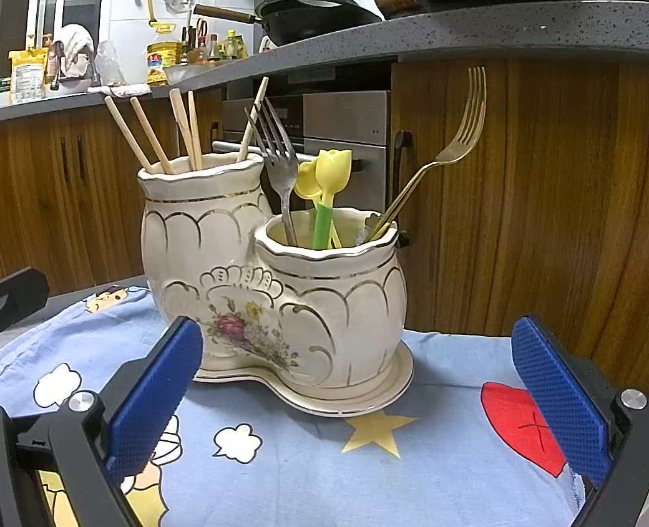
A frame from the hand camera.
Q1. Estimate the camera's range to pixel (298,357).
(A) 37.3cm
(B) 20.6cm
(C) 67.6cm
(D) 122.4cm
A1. B

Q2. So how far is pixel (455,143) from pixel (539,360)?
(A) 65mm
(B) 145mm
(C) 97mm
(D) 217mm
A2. B

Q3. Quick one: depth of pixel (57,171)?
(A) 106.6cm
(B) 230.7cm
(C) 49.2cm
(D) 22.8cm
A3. A

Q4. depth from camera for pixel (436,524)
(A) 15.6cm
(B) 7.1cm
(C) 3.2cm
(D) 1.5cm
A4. A

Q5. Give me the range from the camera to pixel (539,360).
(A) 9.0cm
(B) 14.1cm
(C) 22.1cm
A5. A

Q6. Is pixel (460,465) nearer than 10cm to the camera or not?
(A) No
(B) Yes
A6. A

